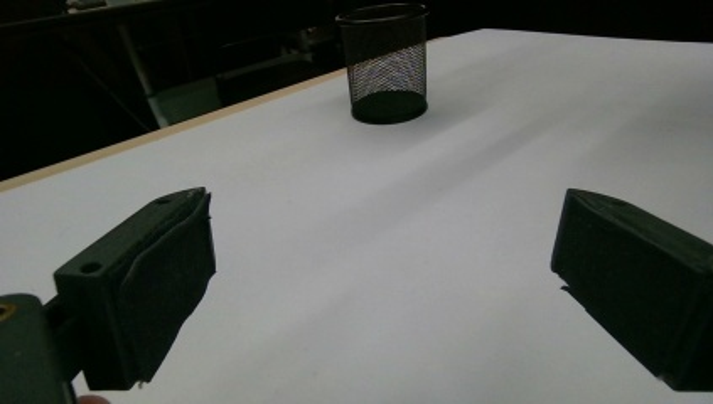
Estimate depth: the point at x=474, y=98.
41.3 cm.
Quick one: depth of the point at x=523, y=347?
Roughly 16.3 cm from the viewpoint.
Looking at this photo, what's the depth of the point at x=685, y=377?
Around 6.5 cm.
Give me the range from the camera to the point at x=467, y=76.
The depth is 47.9 cm.
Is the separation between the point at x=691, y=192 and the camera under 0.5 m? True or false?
true
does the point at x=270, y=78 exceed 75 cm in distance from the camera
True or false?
true
